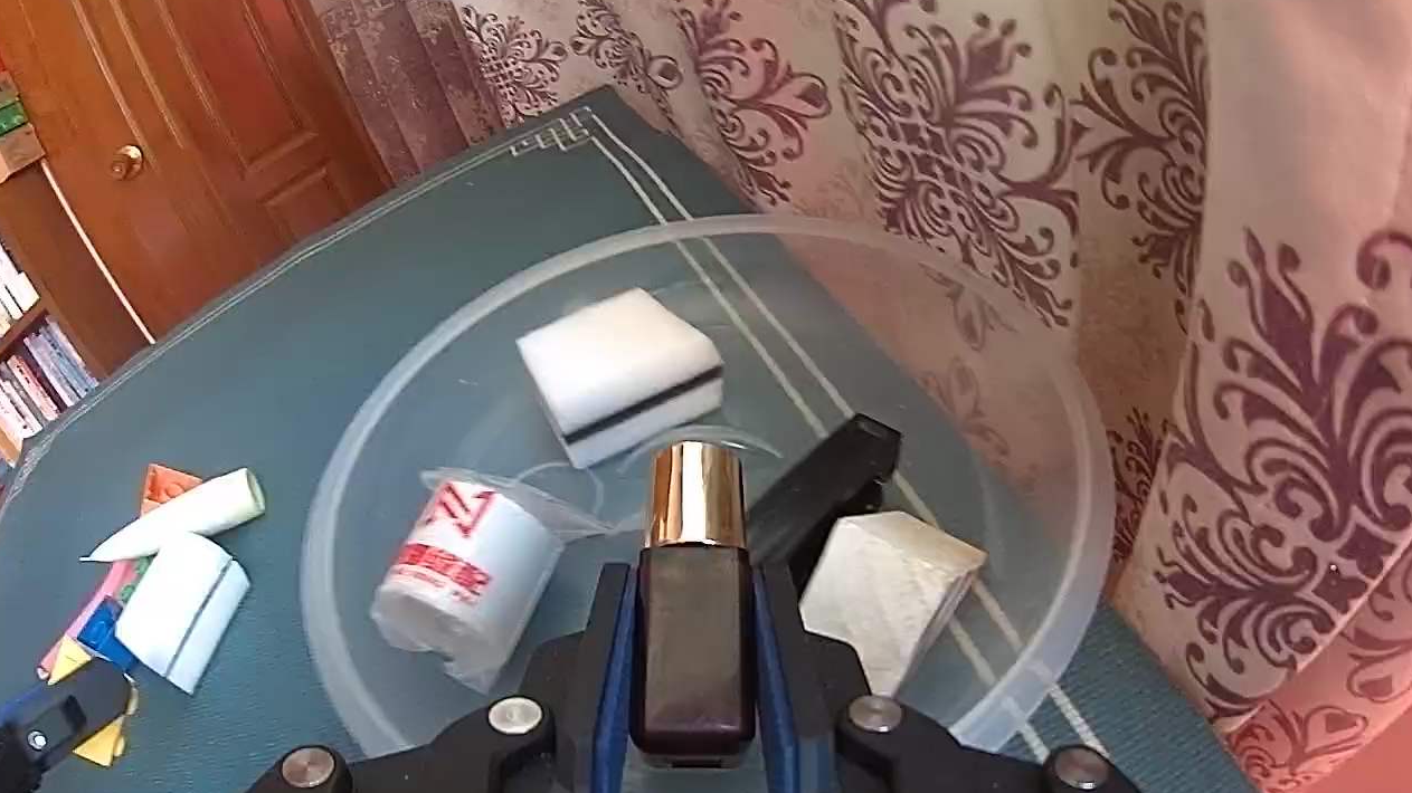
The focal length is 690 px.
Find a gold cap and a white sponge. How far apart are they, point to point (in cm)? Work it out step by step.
Gold cap: pixel (697, 498), depth ≈ 12.5 cm
White sponge: pixel (618, 372), depth ≈ 21.5 cm
Offset across the image ≈ 3.7 cm
Depth offset = 21.5 − 12.5 = 9.0 cm
Distance = √(offset across the image² + depth offset²) = √(3.7² + 9.0²) = 9.7 cm
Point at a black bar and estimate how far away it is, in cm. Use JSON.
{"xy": [821, 487], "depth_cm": 17.0}
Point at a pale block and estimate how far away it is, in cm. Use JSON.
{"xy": [888, 577], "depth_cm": 14.7}
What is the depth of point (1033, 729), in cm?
13.5
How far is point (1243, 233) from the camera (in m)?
0.07
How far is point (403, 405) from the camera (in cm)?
22.4
